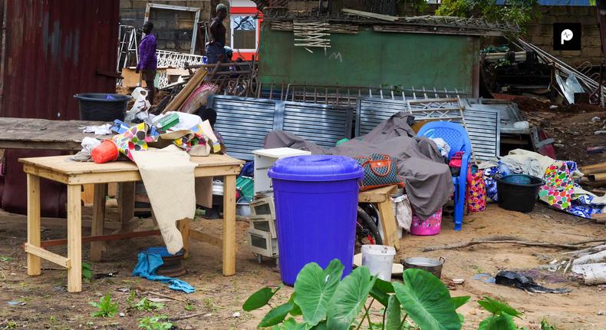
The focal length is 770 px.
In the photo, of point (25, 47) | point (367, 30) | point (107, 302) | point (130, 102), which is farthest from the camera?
point (130, 102)

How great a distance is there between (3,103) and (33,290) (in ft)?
10.6

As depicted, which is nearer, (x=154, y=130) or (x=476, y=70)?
(x=154, y=130)

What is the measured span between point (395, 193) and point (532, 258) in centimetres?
149

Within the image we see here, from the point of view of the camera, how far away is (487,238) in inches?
322

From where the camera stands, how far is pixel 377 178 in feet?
25.2

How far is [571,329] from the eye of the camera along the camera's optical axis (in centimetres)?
508

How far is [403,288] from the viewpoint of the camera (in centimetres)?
381

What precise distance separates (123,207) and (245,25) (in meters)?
18.7

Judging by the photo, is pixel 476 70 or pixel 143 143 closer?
pixel 143 143

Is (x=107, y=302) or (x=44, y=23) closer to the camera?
(x=107, y=302)

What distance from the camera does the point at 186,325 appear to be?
501 cm

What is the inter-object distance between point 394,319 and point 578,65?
19.3 metres

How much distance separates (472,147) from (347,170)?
5.17 m

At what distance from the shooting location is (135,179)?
18.8 feet

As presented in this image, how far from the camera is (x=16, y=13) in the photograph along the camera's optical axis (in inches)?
320

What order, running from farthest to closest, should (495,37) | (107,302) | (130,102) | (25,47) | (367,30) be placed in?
1. (495,37)
2. (130,102)
3. (367,30)
4. (25,47)
5. (107,302)

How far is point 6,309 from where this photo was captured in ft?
17.1

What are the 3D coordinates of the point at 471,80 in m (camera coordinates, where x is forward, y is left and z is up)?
(11.90, -2.61, 1.30)

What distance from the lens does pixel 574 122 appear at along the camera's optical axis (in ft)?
52.0

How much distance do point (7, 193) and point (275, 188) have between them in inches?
154

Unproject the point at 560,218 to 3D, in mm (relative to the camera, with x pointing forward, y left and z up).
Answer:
(9688, -3246, -672)

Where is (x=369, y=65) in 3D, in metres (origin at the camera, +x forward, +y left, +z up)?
(11.94, -1.03, 1.54)
